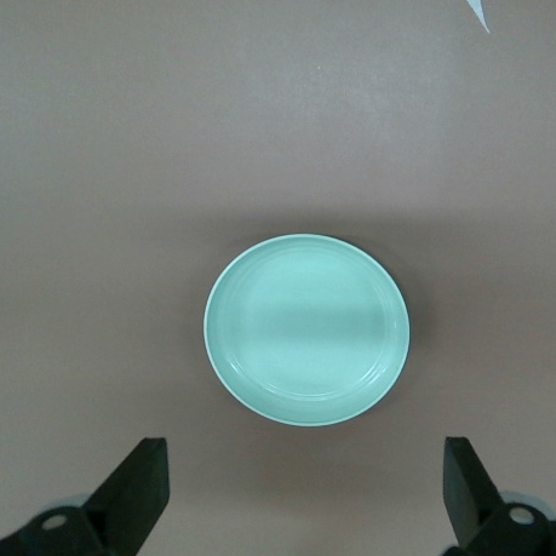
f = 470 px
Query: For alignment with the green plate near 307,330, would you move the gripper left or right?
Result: left
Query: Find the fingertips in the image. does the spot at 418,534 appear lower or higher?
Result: lower
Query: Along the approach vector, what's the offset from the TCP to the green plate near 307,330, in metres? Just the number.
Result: 0.311
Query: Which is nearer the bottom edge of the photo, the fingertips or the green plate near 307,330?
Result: the fingertips
